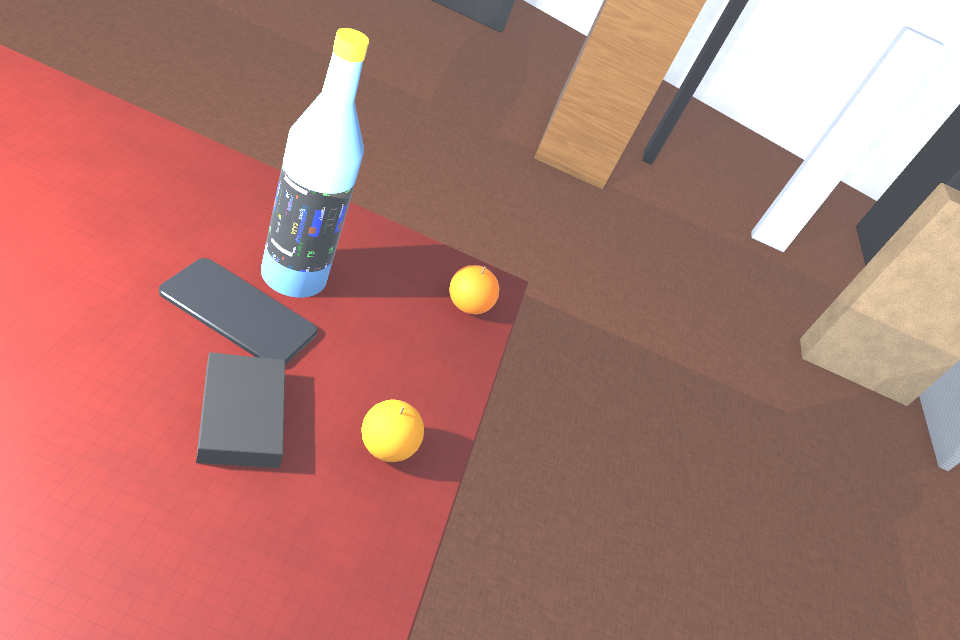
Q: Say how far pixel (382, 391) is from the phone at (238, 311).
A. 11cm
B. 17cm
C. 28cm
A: B
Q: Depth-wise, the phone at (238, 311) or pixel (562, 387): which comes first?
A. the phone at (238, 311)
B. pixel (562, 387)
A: A
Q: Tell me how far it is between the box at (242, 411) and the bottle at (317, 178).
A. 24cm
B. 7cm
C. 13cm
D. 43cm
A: A
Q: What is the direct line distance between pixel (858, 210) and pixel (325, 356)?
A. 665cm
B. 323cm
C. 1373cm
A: B
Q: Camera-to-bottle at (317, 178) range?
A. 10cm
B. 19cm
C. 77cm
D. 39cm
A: C
